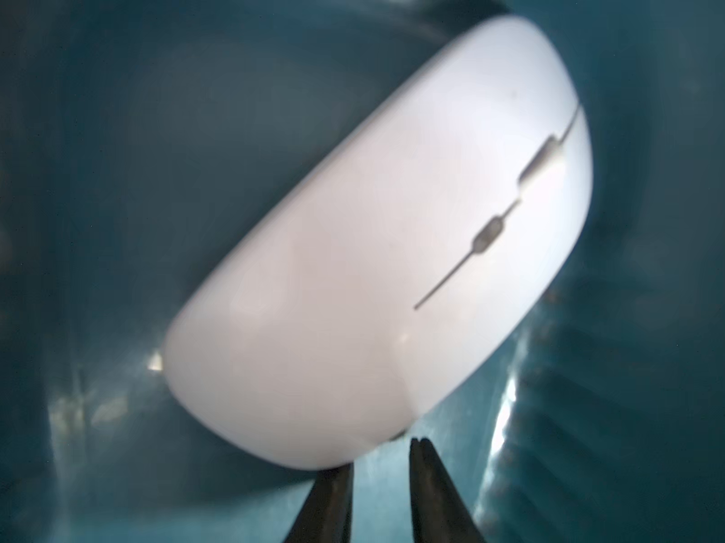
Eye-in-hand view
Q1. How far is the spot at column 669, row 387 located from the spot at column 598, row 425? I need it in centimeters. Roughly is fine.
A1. I'd say 2 cm.

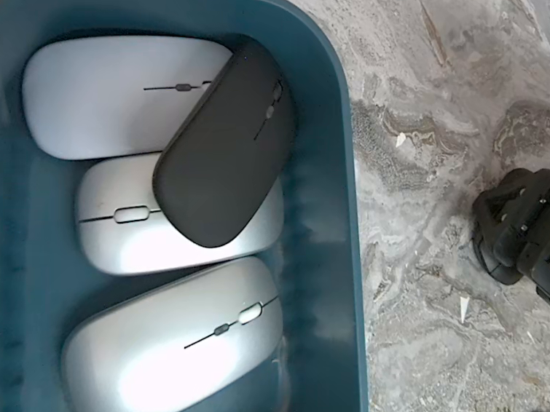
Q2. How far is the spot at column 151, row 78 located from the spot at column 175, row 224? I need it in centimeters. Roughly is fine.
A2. I'd say 8 cm.

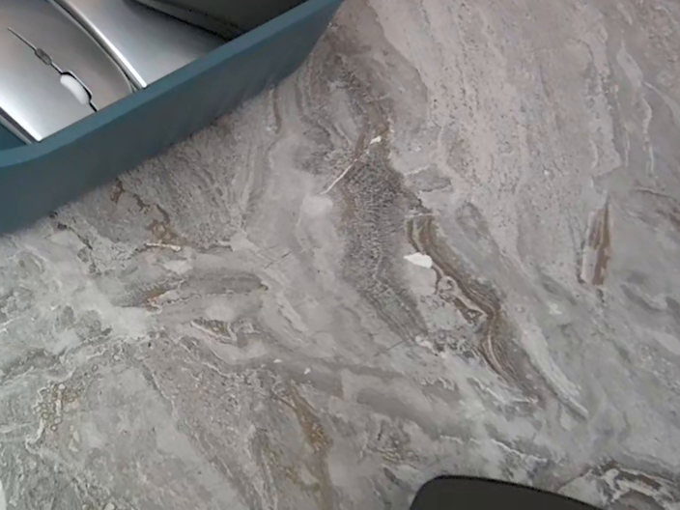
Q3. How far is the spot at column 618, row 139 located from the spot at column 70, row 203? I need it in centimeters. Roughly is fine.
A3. I'd say 29 cm.

